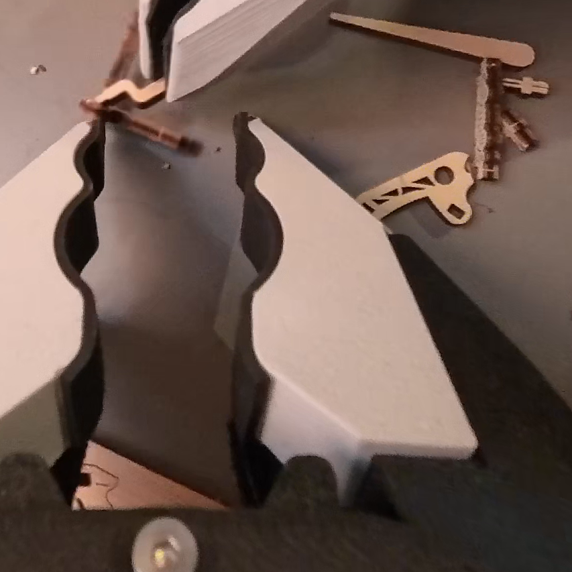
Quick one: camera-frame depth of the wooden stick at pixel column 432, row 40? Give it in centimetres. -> 14.7 centimetres
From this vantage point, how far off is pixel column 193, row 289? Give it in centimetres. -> 14.7 centimetres
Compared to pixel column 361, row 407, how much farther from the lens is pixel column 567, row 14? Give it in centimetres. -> 8.0 centimetres
